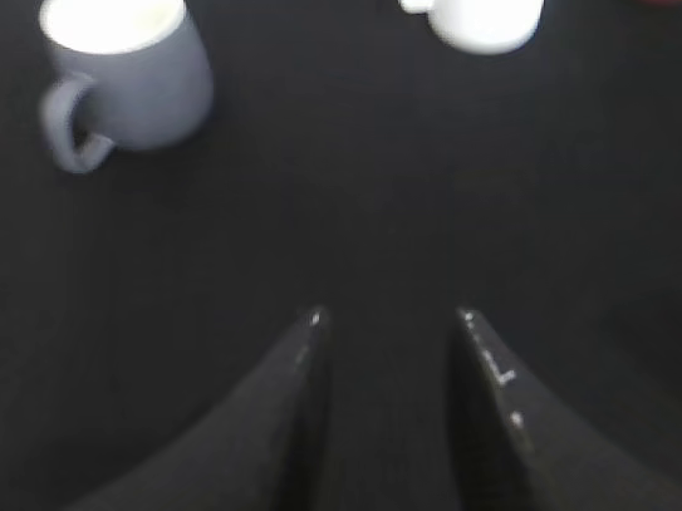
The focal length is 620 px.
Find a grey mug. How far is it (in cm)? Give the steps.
Location: (123, 65)
Edge pixels: (59, 80), (199, 35)
Size in pixels = √((199 - 59)² + (80 - 35)²) = 147 px
Physical size ≈ 8.2 cm
Depth = focal length × physical size / size in pixels = 620 × 8.2 / 147 = 34.6 cm
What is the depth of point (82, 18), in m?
0.36
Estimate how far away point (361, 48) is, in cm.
45.6
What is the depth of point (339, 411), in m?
0.28
